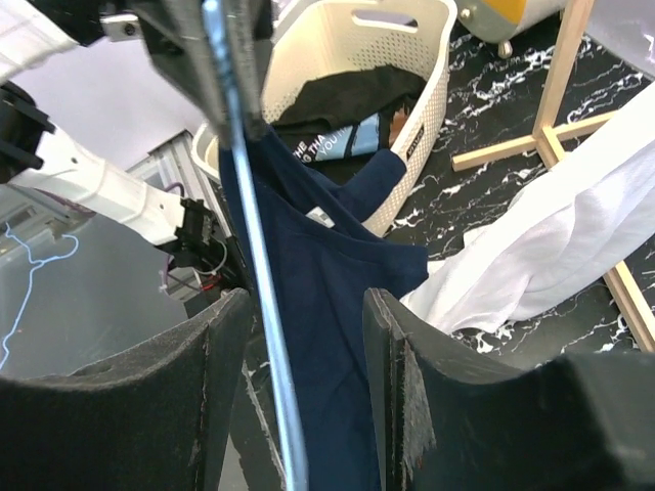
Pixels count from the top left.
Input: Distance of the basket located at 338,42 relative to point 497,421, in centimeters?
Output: 75.5 cm.
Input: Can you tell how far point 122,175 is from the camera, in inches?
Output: 19.4 in.
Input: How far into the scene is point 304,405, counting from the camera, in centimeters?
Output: 48.3 cm.
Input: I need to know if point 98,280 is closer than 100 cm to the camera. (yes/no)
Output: Yes.
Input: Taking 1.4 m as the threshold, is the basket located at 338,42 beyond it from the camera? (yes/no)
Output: No.
